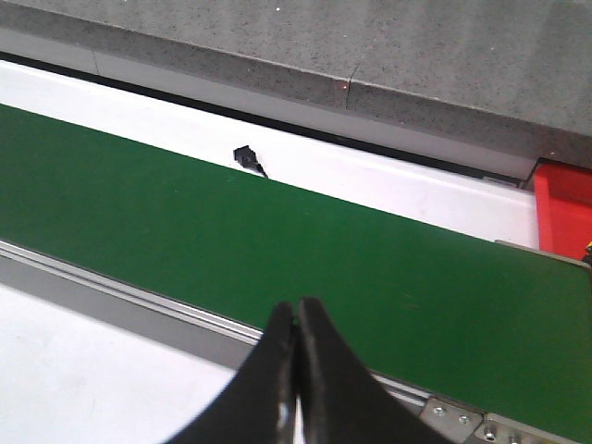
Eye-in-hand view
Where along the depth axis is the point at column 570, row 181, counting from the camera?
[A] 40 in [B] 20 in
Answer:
[B] 20 in
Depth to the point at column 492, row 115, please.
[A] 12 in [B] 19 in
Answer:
[B] 19 in
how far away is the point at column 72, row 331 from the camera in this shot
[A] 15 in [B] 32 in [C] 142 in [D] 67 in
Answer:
[A] 15 in
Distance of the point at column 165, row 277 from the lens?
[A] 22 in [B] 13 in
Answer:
[B] 13 in
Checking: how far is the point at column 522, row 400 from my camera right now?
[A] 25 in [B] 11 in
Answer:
[B] 11 in
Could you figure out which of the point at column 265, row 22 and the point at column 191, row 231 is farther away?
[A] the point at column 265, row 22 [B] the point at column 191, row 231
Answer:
[A] the point at column 265, row 22
